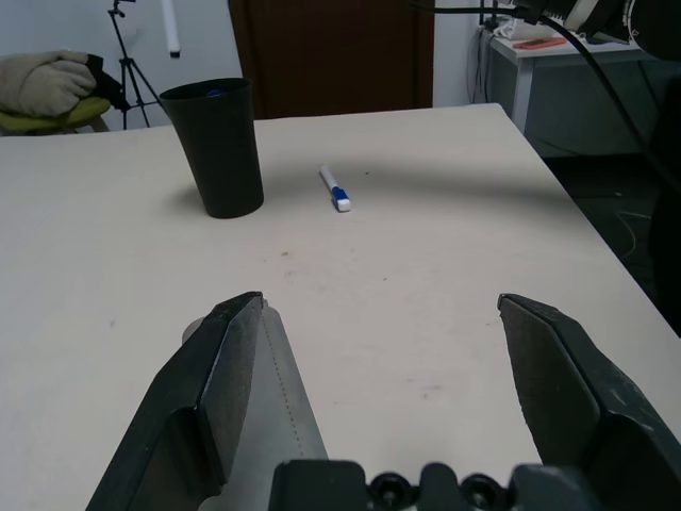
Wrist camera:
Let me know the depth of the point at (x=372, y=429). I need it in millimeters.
203
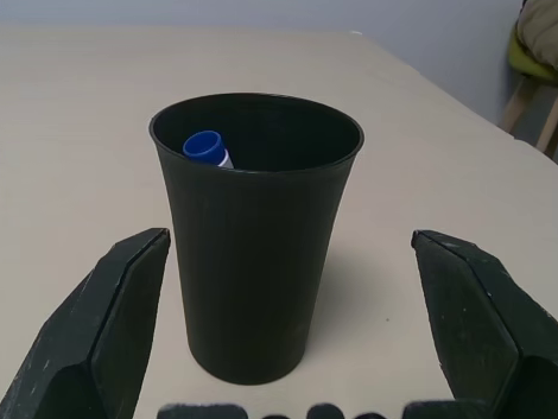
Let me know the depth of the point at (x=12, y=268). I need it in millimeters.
272
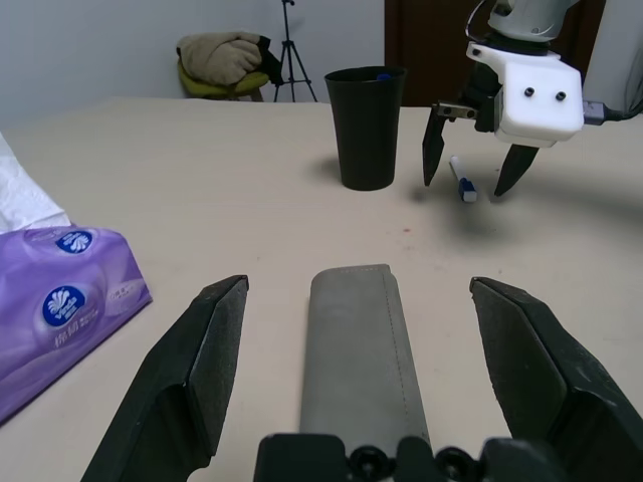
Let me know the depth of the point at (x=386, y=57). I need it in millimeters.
2208
